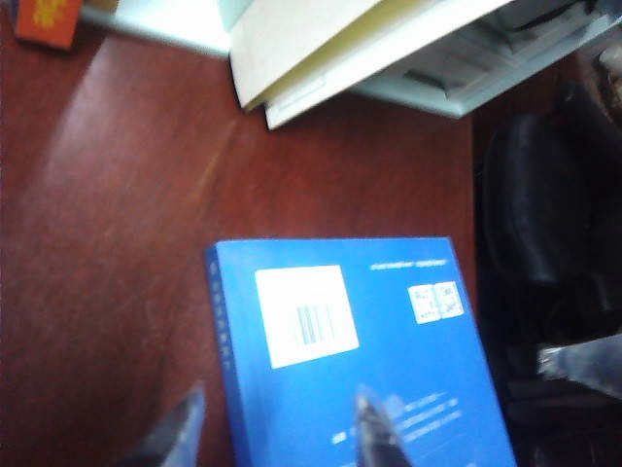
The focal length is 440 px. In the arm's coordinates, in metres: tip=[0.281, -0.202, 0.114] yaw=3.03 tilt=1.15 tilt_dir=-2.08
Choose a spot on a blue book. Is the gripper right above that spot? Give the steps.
Blue book: pixel (369, 360)
Where the gripper would land: (174, 431)
Gap right in the image ~ 0.087 m
Gap up in the image ~ 0.038 m
Image right, in the arm's axes = (cos(yaw), sin(yaw)) = (cos(3.03), sin(3.03)) = (-0.994, 0.111)
Image up, in the arm's axes = (-sin(yaw), cos(yaw)) = (-0.111, -0.994)
Move = gap right * image right + gap up * image up = 0.087 * (-0.994, 0.111) + 0.038 * (-0.111, -0.994) = (-0.091, -0.028) m
Goal = tip + move = (0.281, -0.202) + (-0.091, -0.028) = (0.190, -0.230) m
Length of the move = sqrt((-0.091)**2 + (-0.028)**2) = 0.095 m
Lined up (within 0.02 m)? 0.095 >= 0.02, so no
